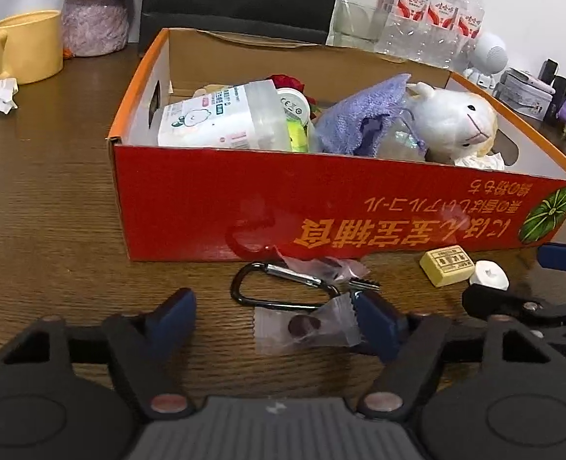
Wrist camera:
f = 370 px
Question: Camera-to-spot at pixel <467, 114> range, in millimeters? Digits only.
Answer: 230

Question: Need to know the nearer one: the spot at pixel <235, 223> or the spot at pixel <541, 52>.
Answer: spot at pixel <235, 223>

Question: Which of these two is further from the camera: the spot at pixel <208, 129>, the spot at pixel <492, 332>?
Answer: spot at pixel <208, 129>

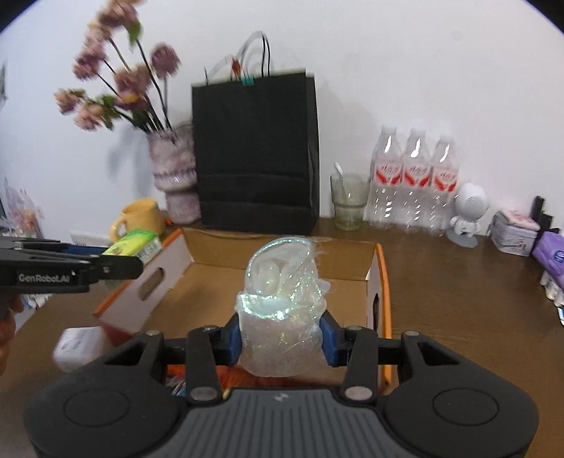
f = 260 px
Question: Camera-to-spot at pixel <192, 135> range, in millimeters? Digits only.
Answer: 562

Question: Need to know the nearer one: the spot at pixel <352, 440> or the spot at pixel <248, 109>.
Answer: spot at pixel <352, 440>

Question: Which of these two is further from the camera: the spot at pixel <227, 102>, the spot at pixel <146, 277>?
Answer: spot at pixel <227, 102>

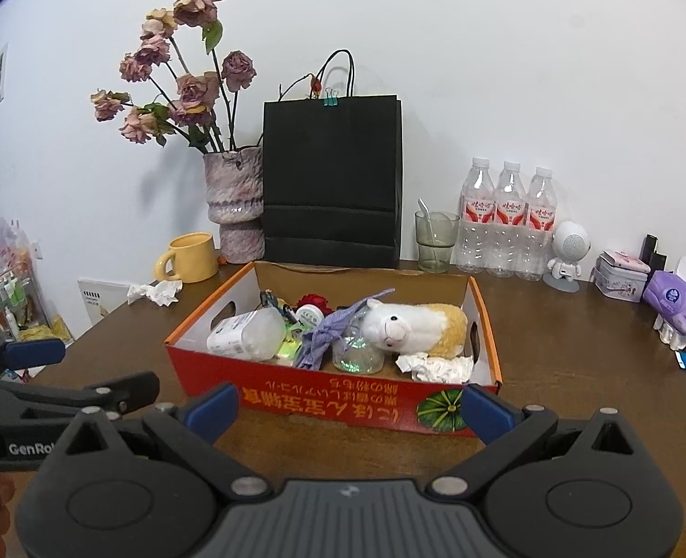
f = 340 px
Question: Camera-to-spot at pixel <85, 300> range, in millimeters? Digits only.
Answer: 1128

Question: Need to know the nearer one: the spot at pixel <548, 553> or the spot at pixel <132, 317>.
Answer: spot at pixel <548, 553>

